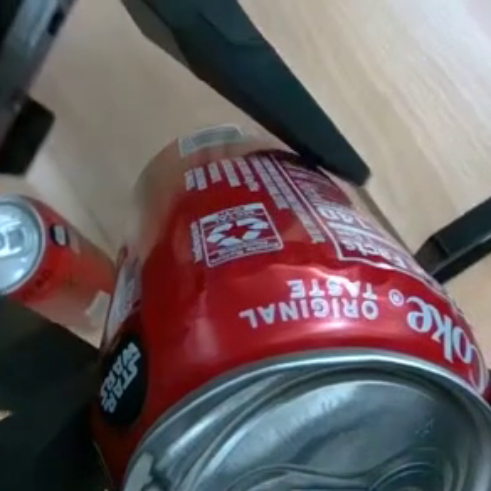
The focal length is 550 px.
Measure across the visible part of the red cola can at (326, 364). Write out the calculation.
Real span ~ 5.5 cm
Endpoints: (102, 366), (482, 363)
Span in pixels = sqrt((482 - 102)**2 + (366 - 363)**2) = 380 px
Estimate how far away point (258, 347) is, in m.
0.067
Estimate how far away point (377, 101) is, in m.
0.250
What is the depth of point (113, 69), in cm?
42.9
